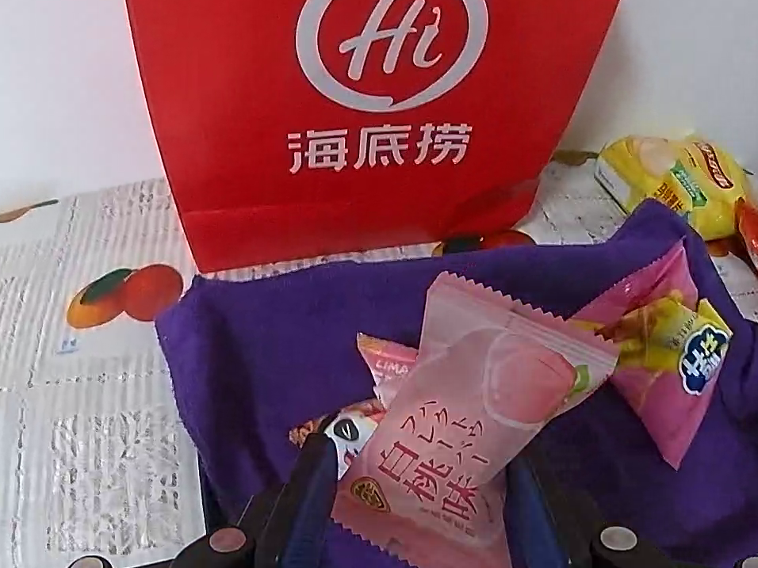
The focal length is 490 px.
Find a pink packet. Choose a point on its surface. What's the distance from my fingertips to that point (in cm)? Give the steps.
Where the fingertips would meet: at (417, 450), depth ≈ 13.1 cm
Pink packet: at (497, 367), depth ≈ 11.8 cm
Ahead = object depth - fingertip depth = 11.8 - 13.1 = -1.3 cm
Right of the fingertips ≈ 2.0 cm
Down from the fingertips ≈ -2.4 cm
Distance = √(ahead² + right² + down²) = √((-1.3)² + 2.0² + (-2.4)²) = 3.4 cm
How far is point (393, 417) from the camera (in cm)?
12.1
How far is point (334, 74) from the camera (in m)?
0.195
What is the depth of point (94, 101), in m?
0.265
